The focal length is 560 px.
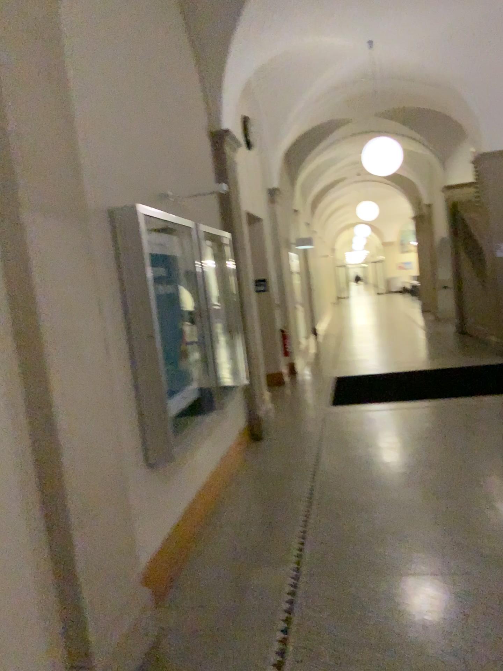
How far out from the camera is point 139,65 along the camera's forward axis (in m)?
3.84

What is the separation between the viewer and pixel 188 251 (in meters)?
4.16

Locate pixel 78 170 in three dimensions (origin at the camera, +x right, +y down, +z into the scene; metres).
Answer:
(-0.80, -0.74, 2.59)

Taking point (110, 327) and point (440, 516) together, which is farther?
point (440, 516)

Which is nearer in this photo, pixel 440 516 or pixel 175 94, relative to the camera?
pixel 440 516

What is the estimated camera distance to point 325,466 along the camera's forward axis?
15.8 ft

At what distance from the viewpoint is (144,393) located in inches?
124

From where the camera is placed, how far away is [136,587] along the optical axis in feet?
8.71

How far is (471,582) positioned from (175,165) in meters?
3.52

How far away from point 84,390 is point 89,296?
44cm

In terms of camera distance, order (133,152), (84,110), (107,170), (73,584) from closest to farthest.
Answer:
(73,584) → (84,110) → (107,170) → (133,152)

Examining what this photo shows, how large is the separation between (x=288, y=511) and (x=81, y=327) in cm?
232

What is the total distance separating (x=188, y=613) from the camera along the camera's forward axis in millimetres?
2898

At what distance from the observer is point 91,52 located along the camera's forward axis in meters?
3.04

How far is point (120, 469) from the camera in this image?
2.72 meters

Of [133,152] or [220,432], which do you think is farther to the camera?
[220,432]

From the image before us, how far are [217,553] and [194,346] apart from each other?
146 cm

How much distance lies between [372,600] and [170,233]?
8.42 ft

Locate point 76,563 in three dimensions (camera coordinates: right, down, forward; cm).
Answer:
(-68, 92, 218)

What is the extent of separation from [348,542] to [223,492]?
1.39 meters

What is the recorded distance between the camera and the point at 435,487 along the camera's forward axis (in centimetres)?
412

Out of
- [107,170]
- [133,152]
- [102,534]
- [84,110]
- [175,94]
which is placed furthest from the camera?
[175,94]

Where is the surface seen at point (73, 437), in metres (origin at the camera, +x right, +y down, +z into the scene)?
(-0.72, 0.44, 2.25)
